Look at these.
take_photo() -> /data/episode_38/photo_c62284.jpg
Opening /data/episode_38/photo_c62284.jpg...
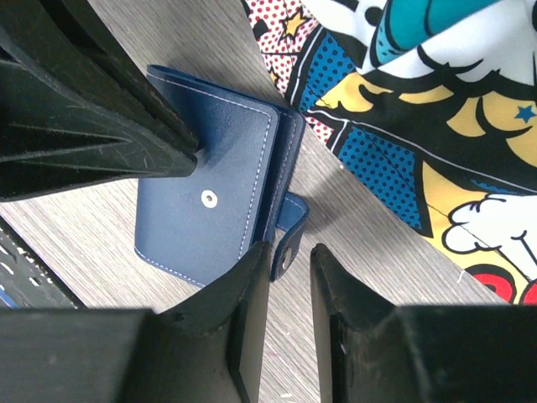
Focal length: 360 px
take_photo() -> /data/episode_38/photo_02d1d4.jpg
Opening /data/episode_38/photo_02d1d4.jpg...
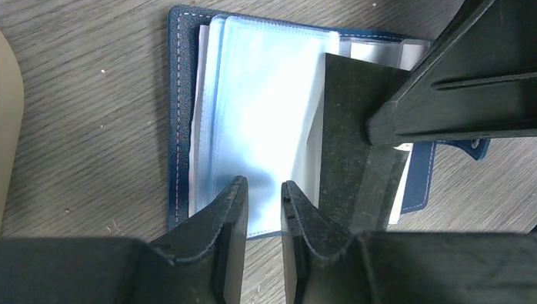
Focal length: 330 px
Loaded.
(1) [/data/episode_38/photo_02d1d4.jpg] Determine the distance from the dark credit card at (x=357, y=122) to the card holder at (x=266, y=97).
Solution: 4.8 centimetres.
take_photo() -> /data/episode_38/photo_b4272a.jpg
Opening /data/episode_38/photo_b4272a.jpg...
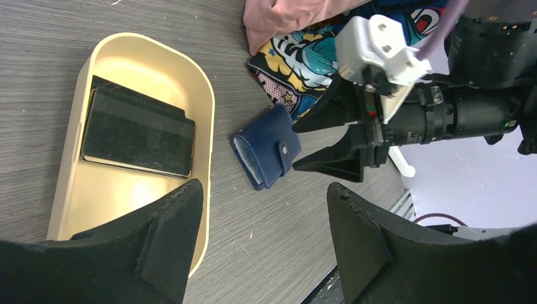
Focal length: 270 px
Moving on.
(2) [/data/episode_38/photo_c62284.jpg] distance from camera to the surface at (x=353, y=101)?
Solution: 14.9 centimetres.
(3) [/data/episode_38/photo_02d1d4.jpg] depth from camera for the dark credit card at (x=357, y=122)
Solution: 16.3 centimetres.
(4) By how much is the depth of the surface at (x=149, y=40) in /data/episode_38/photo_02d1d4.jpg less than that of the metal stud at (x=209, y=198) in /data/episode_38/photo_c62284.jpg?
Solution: 4.8 centimetres.
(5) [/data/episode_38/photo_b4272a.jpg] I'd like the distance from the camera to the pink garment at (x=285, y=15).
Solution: 29.2 centimetres.
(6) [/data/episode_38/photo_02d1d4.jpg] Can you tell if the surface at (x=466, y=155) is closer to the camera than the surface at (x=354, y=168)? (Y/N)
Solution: N.
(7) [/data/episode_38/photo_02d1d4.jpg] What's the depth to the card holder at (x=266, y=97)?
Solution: 15.0 centimetres.
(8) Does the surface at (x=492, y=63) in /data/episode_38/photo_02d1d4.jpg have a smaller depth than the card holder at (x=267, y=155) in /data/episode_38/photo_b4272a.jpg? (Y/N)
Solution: Y.
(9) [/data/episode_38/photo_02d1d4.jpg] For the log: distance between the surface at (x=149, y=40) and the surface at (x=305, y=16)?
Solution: 7.4 centimetres.
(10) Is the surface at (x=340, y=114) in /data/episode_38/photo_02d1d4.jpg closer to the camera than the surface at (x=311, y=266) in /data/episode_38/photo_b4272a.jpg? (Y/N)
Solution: Y.
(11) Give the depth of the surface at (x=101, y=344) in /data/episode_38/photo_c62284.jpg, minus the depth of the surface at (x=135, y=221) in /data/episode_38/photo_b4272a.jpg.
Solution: -5.5 centimetres.
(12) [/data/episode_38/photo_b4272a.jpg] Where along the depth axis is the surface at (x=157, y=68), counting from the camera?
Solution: 24.6 centimetres.
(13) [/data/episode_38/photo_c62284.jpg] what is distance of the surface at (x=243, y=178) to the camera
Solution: 16.7 centimetres.
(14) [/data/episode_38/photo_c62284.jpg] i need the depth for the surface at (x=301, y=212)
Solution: 18.1 centimetres.
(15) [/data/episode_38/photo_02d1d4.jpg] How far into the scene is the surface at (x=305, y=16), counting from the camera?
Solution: 15.8 centimetres.
